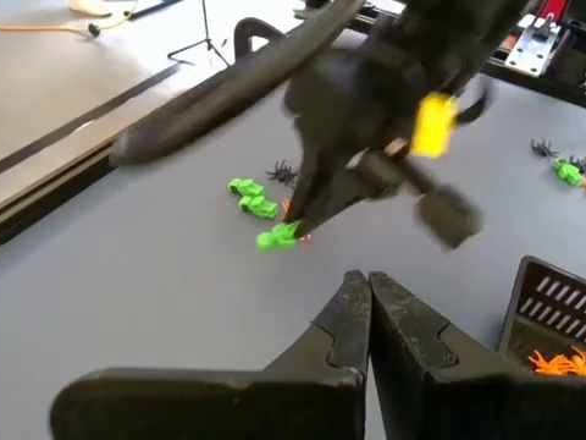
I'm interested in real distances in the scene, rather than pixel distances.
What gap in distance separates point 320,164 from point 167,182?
185mm

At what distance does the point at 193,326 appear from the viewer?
0.936 feet

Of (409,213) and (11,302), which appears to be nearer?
(11,302)

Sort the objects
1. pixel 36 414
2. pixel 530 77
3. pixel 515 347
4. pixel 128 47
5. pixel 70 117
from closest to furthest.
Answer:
pixel 36 414, pixel 515 347, pixel 530 77, pixel 70 117, pixel 128 47

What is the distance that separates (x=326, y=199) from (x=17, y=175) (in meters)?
1.73

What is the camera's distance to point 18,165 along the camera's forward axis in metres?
1.64

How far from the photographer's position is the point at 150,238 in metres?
0.34

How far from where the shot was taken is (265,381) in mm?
35

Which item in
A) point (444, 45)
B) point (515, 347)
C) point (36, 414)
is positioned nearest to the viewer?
point (444, 45)

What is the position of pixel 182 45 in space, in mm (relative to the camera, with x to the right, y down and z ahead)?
(-644, -1019, 2359)

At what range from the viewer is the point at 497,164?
430 mm

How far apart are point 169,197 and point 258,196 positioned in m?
0.08

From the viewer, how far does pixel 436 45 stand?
205 millimetres

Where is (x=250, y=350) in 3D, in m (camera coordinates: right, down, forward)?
(-0.029, 0.090, 0.276)

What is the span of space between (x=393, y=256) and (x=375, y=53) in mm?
181

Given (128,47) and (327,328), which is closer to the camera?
(327,328)

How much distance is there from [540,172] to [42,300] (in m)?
0.49

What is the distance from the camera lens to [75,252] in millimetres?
323

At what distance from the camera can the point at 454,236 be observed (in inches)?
8.28

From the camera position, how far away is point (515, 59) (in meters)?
0.56

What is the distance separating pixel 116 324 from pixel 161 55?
231.0 centimetres

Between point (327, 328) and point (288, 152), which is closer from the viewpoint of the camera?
point (327, 328)

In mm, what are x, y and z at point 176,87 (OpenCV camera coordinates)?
(-596, -681, 2074)
